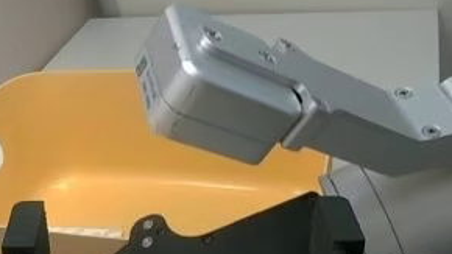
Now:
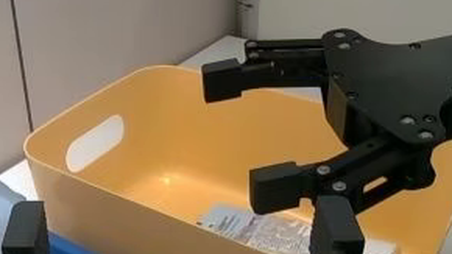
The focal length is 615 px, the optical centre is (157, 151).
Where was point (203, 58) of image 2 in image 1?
[67, 55]
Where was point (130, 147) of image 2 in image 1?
[14, 166]
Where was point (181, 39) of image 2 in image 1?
[43, 36]
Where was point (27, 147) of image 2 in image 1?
out of view
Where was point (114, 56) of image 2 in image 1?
out of view
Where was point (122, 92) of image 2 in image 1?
out of view
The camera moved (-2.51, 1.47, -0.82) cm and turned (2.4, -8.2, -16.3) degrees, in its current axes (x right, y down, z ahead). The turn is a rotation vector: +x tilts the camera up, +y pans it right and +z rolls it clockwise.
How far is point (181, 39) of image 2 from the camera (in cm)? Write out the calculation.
In image 1: (43, 36)
Lens distortion: small
Corrected for the turn = (43, 36) rotated by (-2.4, 8.2, 16.3) degrees = (164, 49)
Parallax in x = 164 - 181 = -17 px
Pixels from centre = 164 - 157 = 7 px
Depth = (focal length × move right - pixels from centre × move ahead) / parallax = (615 × (-2.51) - 7 × (-0.82)) / (-17) = (-1543.65 - (-5.74)) / (-17) = -1537.91 / (-17) = 90.5 cm
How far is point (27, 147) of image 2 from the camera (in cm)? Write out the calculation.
In image 1: out of view, so can't triangulate
Estimated depth ≈ 45.7 cm
